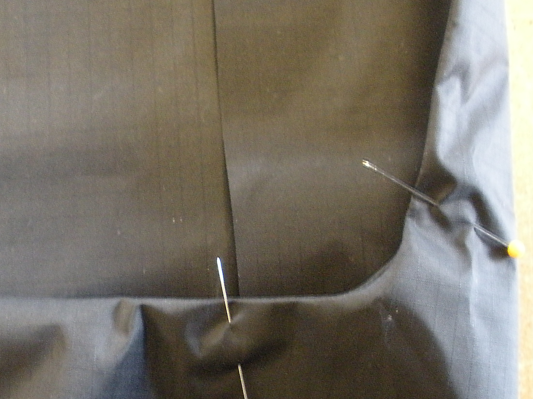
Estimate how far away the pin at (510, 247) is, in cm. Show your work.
Edges: (364, 166), (525, 252)
Real size ≈ 4.5 cm
Apparent size = √((525 − 364)² + (252 − 166)²) = 183 px
Focal length ≈ 920 px
Distance from the camera = focal length × real size ÷ apparent size = 920 × 4.5 ÷ 183 = 22.6 cm
